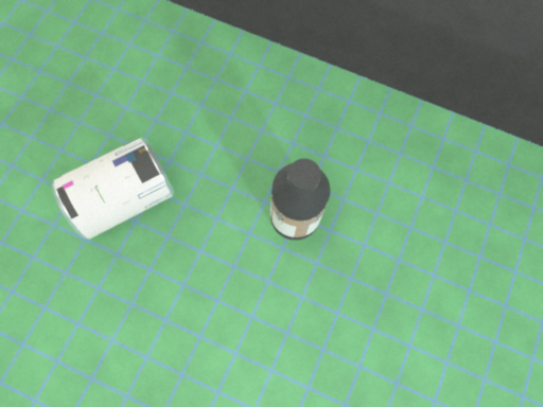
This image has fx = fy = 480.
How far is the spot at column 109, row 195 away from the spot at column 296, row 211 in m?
0.195
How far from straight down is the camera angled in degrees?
18
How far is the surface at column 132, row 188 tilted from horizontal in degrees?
38
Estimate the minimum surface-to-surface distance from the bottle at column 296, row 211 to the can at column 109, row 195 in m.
0.110
